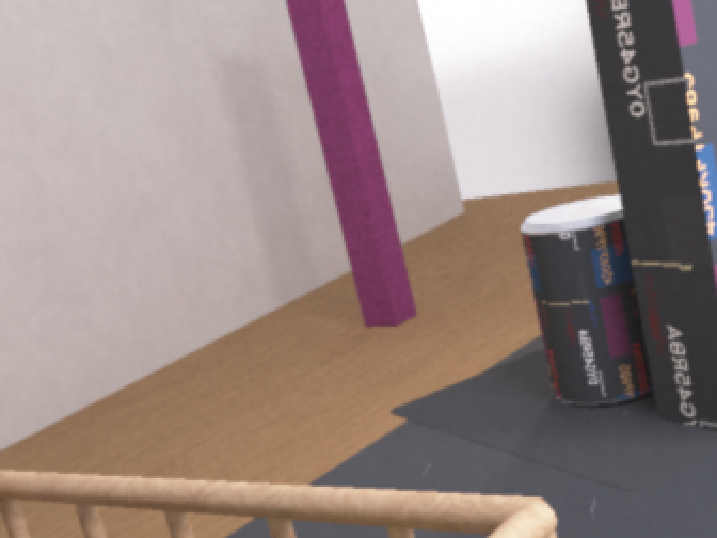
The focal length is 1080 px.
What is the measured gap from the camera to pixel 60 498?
16.27 inches

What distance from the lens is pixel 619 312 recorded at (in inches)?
23.19

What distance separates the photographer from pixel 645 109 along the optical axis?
1.688 ft

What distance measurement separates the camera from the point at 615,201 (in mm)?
615

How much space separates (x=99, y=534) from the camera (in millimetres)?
414

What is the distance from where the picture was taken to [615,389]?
1.959 ft

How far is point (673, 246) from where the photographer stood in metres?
0.52
